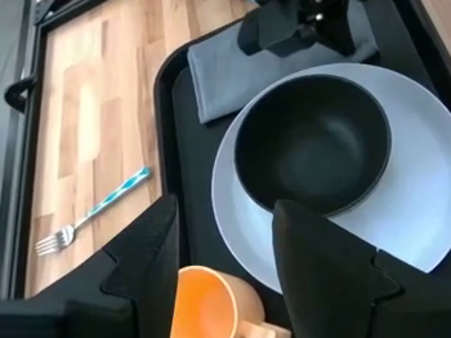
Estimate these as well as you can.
gripper pushed 40 cm where it points... still short of the cup at 219,325?
A. No B. Yes
A
